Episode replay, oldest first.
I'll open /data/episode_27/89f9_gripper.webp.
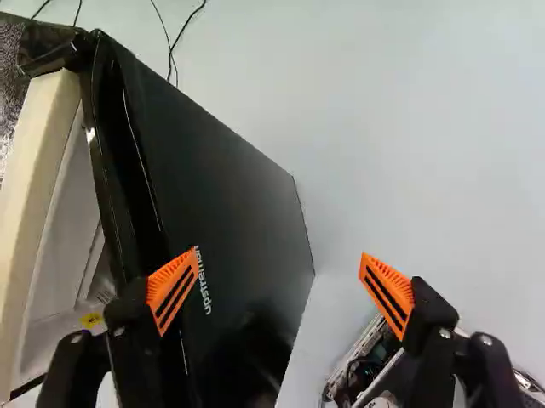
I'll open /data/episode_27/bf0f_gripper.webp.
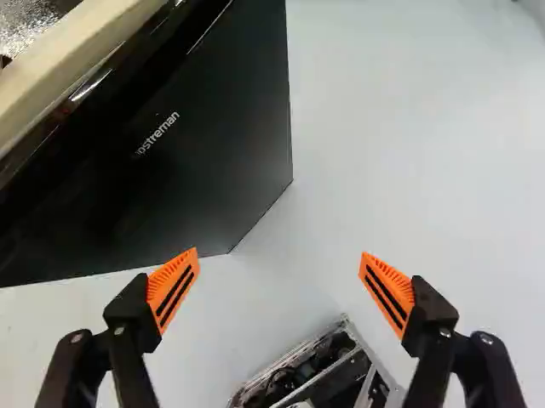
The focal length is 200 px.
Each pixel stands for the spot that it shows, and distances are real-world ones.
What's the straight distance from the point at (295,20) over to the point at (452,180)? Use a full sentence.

In the real scene, the point at (295,20) and the point at (452,180) are separated by 47.0 inches, point to point.

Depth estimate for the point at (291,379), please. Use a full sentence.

The point at (291,379) lies at roughly 28.2 inches from the camera.

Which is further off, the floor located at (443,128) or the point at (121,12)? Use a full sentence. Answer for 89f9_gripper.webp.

When the floor located at (443,128) and the point at (121,12) are compared by camera distance, the farther is the point at (121,12).

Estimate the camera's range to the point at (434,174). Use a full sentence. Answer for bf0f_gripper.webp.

As far as I can tell, the point at (434,174) is 37.2 inches from the camera.

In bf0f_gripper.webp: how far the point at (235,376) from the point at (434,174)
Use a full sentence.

In the real scene, the point at (235,376) and the point at (434,174) are separated by 49.9 inches, point to point.

